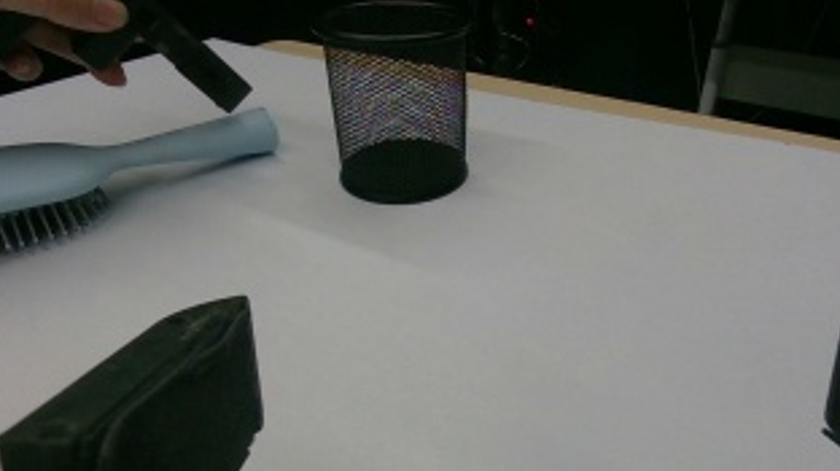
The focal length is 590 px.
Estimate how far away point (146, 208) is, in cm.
34.8
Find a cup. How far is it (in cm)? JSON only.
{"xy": [391, 39], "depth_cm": 29.6}
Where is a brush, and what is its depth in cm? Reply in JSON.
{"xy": [12, 197], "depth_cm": 29.9}
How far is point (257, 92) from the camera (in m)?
0.512
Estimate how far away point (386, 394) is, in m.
0.233
